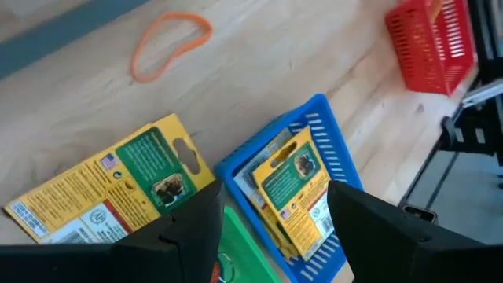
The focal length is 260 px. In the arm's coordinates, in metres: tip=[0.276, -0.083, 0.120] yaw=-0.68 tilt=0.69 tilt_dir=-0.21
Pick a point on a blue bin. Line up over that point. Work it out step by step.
Blue bin: at (317, 270)
Where the gripper would land: (184, 163)
Error right in the picture: about 0.112 m
Error up in the picture: about -0.107 m
Picture right, in the arm's axes = (cos(yaw), sin(yaw)) = (cos(-0.68), sin(-0.68)) = (0.778, -0.629)
Picture up, in the arm's axes = (-sin(yaw), cos(yaw)) = (0.629, 0.778)
Move = error right * picture right + error up * picture up = 0.112 * (0.778, -0.629) + (-0.107) * (0.629, 0.778) = (0.020, -0.154) m
New position = tip + move = (0.276, -0.083) + (0.020, -0.154) = (0.296, -0.237) m
Length of the move = sqrt(0.020^2 + (-0.154)^2) = 0.155 m
Lined up to begin with (within 0.02 m)? 0.155 >= 0.02, so no
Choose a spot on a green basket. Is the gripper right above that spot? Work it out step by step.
Green basket: at (254, 270)
Where the gripper would land: (184, 163)
Error right in the picture: about 0.048 m
Error up in the picture: about -0.091 m
Picture right, in the arm's axes = (cos(yaw), sin(yaw)) = (cos(-0.68), sin(-0.68)) = (0.778, -0.629)
Picture up, in the arm's axes = (-sin(yaw), cos(yaw)) = (0.629, 0.778)
Move = error right * picture right + error up * picture up = 0.048 * (0.778, -0.629) + (-0.091) * (0.629, 0.778) = (-0.020, -0.101) m
New position = tip + move = (0.276, -0.083) + (-0.020, -0.101) = (0.256, -0.184) m
Length of the move = sqrt((-0.020)^2 + (-0.101)^2) = 0.103 m
Lined up (within 0.02 m)? 0.103 >= 0.02, so no
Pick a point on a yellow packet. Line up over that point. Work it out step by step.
Yellow packet: at (292, 178)
Where the gripper would land: (184, 163)
Error right in the picture: about 0.091 m
Error up in the picture: about -0.018 m
Picture right, in the arm's axes = (cos(yaw), sin(yaw)) = (cos(-0.68), sin(-0.68)) = (0.778, -0.629)
Picture up, in the arm's axes = (-sin(yaw), cos(yaw)) = (0.629, 0.778)
Move = error right * picture right + error up * picture up = 0.091 * (0.778, -0.629) + (-0.018) * (0.629, 0.778) = (0.059, -0.071) m
New position = tip + move = (0.276, -0.083) + (0.059, -0.071) = (0.335, -0.154) m
Length of the move = sqrt(0.059^2 + (-0.071)^2) = 0.092 m
Lined up to begin with (within 0.02 m)? 0.092 >= 0.02, so no
